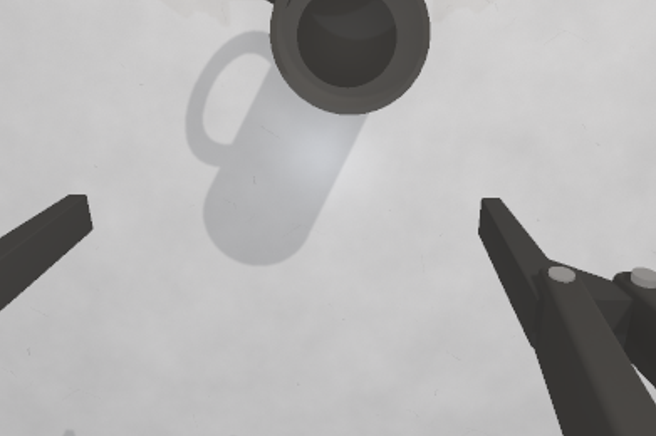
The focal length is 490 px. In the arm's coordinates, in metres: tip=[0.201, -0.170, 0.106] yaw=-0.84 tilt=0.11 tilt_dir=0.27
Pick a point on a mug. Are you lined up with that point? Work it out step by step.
Mug: pixel (344, 29)
Going straight down, the gripper lands at: (316, 111)
Error right in the image ≈ 0.020 m
Error up in the image ≈ 0.053 m
Image right, in the arm's axes = (cos(yaw), sin(yaw)) = (cos(-0.84), sin(-0.84)) = (0.667, -0.745)
Image up, in the arm's axes = (-sin(yaw), cos(yaw)) = (0.745, 0.667)
Move = error right × image right + error up × image up = 0.020 × (0.667, -0.745) + 0.053 × (0.745, 0.667) = (0.053, 0.020) m
New position = tip + move = (0.201, -0.170) + (0.053, 0.020) = (0.254, -0.150) m
Length of the move = √(0.053² + 0.020²) = 0.057 m
Lined up (within 0.02 m)? 0.057 ≥ 0.02, so no
